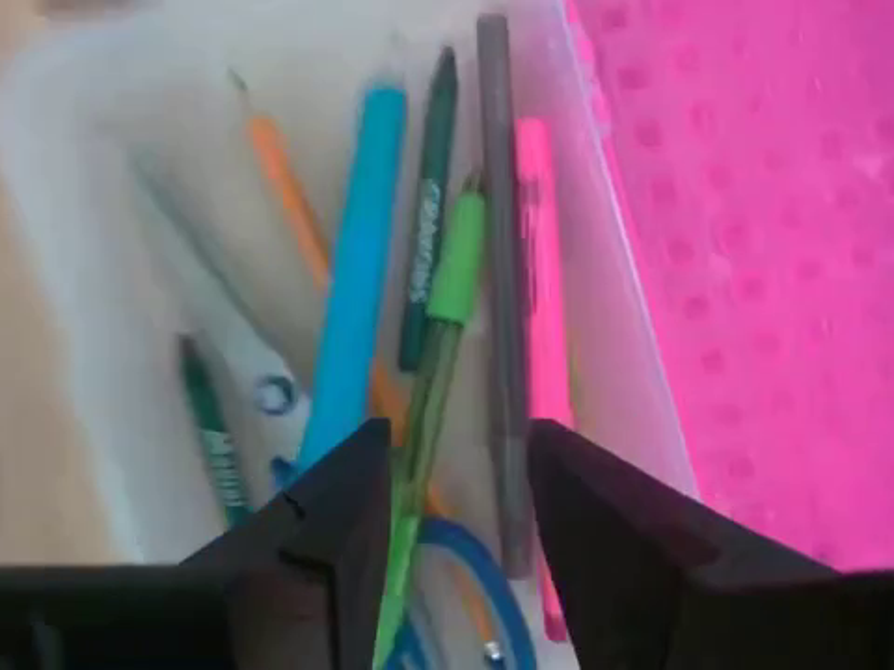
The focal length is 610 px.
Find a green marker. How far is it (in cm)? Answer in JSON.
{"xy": [442, 95], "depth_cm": 15.9}
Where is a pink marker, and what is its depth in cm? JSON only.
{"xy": [533, 147], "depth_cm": 14.8}
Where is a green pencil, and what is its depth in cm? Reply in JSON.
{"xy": [222, 464], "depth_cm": 16.7}
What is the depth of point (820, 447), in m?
0.18
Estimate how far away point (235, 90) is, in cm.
16.8
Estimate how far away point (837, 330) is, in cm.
17.4
